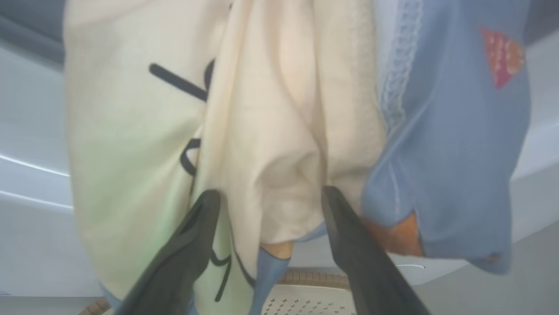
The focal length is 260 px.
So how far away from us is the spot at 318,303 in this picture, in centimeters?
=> 27.0 cm
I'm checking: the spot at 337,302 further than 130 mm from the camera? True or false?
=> True
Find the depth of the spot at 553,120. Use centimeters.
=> 14.1 cm
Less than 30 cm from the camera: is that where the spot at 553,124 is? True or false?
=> True
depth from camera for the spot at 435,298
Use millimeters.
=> 396 mm
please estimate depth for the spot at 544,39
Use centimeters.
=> 11.2 cm
